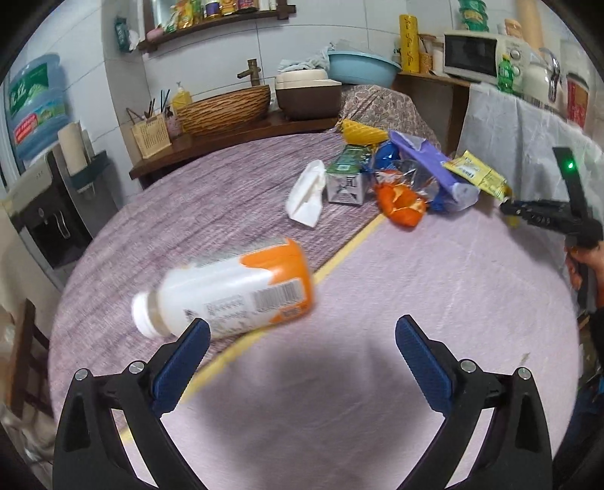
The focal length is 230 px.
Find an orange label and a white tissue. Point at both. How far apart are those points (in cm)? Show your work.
Orange label: at (226, 294), depth ≈ 14.1 cm
White tissue: at (305, 194), depth ≈ 26.0 cm
Gap across the image ≈ 10.8 cm
Depth gap = 26.0 − 14.1 = 11.9 cm
Total distance = √(gap across the image² + depth gap²) = √(10.8² + 11.9²) = 16.1 cm
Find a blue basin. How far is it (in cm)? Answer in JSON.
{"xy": [362, 67], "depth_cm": 68.0}
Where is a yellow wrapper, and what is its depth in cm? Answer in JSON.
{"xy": [475, 175], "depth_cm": 24.4}
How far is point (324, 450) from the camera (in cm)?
10.5
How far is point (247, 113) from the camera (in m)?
0.719
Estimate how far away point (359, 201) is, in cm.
27.9
